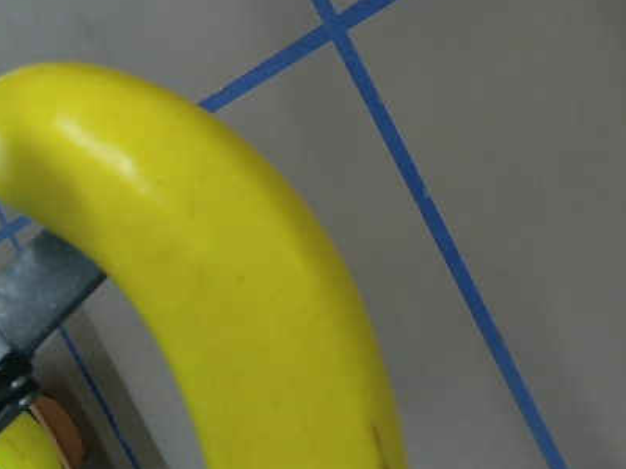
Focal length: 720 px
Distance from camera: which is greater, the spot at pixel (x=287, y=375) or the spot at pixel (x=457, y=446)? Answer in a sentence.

The spot at pixel (x=457, y=446) is further away.

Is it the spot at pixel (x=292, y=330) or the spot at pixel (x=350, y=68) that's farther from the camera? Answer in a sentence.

The spot at pixel (x=350, y=68) lies farther out.

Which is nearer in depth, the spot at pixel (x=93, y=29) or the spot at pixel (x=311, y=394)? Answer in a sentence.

The spot at pixel (x=311, y=394) is the nearer one.

